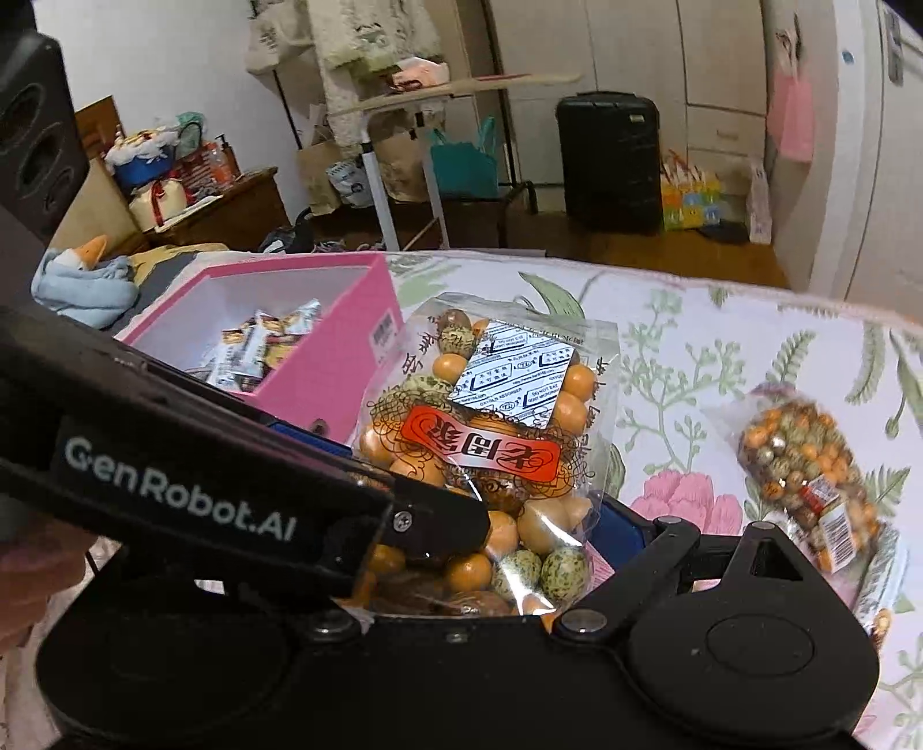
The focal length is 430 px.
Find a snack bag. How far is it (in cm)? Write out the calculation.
Location: (491, 402)
Endpoints: (355, 444), (605, 479)
Apparent size = sqrt((605 - 355)^2 + (479 - 444)^2) = 252 px
Real size: about 8.2 cm
Depth = focal length * real size / apparent size = 430 * 8.2 / 252 = 14.0 cm
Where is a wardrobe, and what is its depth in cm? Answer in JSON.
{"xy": [690, 74], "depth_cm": 105.6}
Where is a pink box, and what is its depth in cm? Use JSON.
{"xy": [318, 386], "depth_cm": 32.5}
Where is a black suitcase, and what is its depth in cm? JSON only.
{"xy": [610, 134], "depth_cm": 118.5}
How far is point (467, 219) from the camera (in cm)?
149.5
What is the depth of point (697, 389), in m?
0.33
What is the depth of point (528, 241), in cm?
150.3
